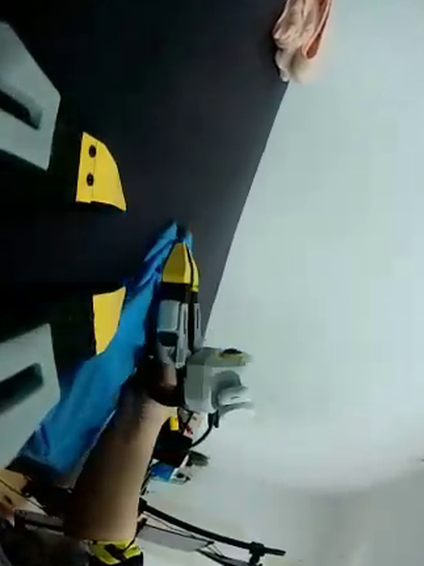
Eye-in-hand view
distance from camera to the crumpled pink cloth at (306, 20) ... 22 cm
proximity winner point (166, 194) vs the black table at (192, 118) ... the black table at (192, 118)
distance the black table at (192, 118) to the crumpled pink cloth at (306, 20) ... 23 cm
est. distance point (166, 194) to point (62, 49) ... 19 cm
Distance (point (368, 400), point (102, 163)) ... 115 cm
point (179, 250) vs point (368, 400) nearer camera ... point (179, 250)
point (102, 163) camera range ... 9 cm
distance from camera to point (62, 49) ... 8 cm
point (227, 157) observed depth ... 37 cm
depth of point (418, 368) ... 71 cm
